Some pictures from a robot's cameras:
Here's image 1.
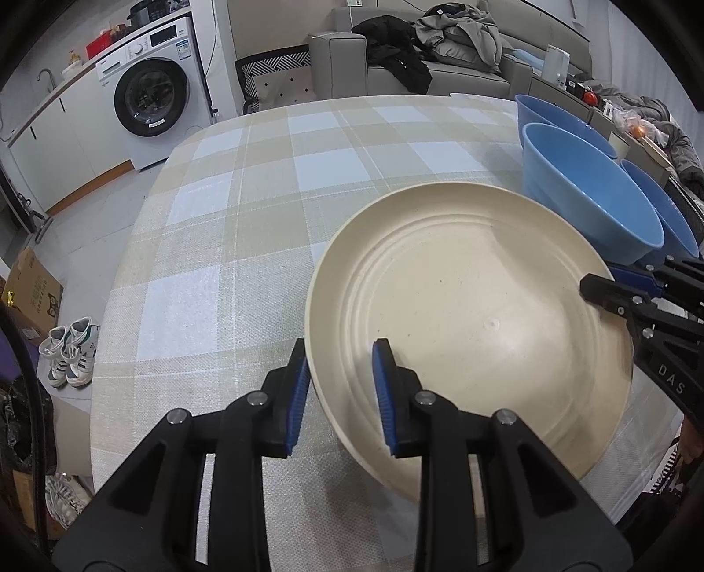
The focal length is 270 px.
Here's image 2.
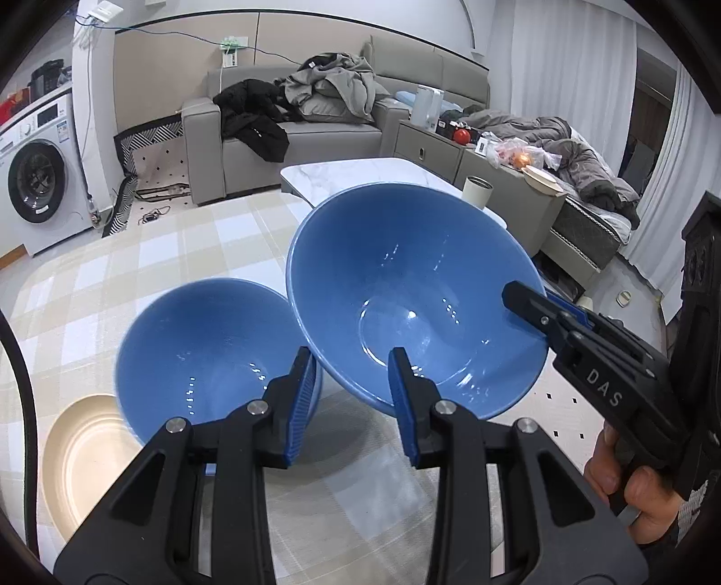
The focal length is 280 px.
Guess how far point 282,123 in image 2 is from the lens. 197.5 cm
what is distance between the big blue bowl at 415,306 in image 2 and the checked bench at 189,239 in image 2 52.5 cm
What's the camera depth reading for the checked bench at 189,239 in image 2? 54.2 cm
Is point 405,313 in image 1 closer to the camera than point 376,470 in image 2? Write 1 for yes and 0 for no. 1
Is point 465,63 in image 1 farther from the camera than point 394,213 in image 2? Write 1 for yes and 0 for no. 1
